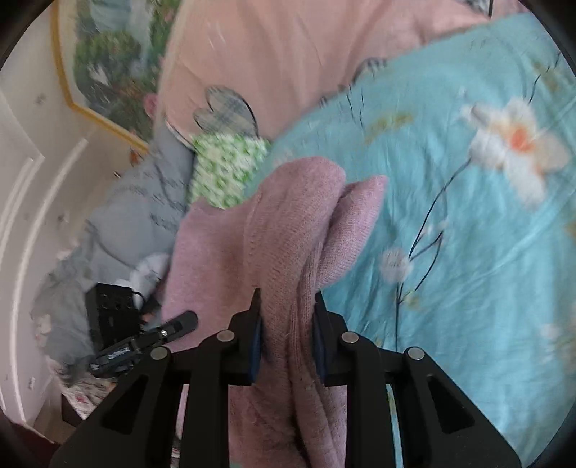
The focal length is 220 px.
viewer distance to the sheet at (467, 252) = 12.0 cm
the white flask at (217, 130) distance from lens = White flask not found
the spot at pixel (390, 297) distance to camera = 15.8 cm
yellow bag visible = No
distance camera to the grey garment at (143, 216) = 55.9 cm
